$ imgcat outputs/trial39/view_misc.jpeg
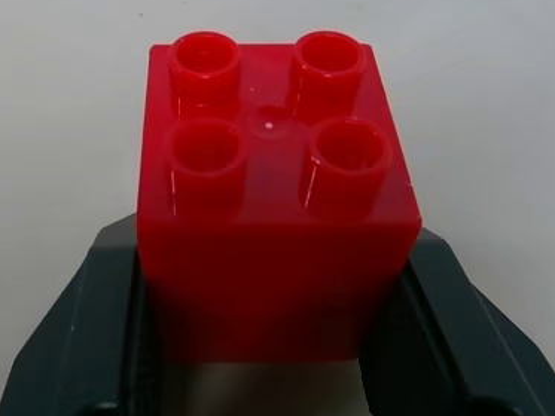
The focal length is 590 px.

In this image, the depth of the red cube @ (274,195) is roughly 2.7 inches.
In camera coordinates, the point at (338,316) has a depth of 3.1 inches.
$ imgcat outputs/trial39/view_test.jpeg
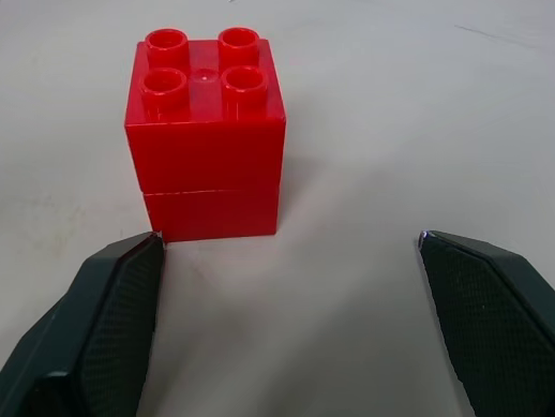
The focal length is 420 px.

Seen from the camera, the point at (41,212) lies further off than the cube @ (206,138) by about 0.9 inches.
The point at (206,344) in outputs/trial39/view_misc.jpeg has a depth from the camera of 3.2 inches.
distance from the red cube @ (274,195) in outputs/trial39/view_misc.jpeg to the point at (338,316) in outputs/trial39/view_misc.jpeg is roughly 0.8 inches
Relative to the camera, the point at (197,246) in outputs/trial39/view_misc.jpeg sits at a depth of 2.6 inches.
